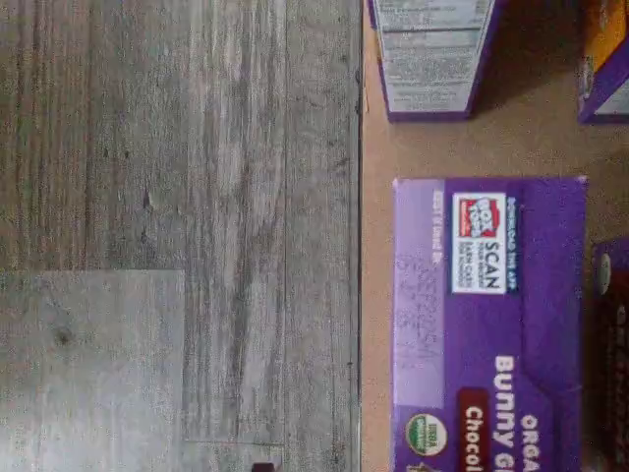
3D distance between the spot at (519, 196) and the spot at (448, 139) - 21.2 cm.
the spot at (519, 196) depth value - 14.4 cm.
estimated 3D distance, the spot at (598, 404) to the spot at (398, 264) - 21.5 cm.
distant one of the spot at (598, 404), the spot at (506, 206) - The spot at (598, 404).
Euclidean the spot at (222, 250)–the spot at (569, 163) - 24.1 cm.
